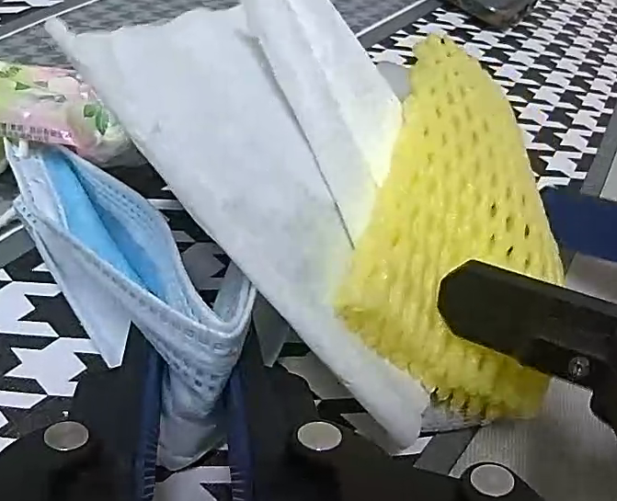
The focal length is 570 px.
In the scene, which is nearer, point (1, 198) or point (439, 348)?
point (439, 348)

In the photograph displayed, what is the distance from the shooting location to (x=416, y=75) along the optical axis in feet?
0.516

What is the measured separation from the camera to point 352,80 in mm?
138

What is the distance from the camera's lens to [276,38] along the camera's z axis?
12.8 centimetres

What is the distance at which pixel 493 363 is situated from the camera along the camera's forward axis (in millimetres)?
130

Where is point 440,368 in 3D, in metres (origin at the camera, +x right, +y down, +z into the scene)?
(0.031, 0.027, 0.127)

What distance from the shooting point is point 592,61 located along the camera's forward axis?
0.303 meters

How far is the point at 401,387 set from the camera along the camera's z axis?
0.399ft

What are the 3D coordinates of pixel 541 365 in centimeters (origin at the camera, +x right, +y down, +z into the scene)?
(4.9, 2.4, 11.0)

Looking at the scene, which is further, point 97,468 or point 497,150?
point 497,150

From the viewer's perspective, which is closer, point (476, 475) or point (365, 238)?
point (476, 475)

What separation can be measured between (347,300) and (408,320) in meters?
0.016

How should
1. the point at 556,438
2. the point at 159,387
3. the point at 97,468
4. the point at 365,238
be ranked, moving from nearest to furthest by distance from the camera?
the point at 97,468 < the point at 159,387 < the point at 365,238 < the point at 556,438

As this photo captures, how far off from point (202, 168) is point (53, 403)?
0.227 ft

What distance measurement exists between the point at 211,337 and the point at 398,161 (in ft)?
0.207

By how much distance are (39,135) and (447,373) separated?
0.376 feet

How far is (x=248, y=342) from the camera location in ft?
0.357

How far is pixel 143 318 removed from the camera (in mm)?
98

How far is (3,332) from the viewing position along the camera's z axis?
13.1cm

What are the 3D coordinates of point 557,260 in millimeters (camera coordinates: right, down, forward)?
(69, 4, 146)

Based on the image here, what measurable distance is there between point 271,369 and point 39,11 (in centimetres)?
21.9

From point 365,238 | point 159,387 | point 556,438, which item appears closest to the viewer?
point 159,387

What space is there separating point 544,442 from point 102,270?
0.412ft
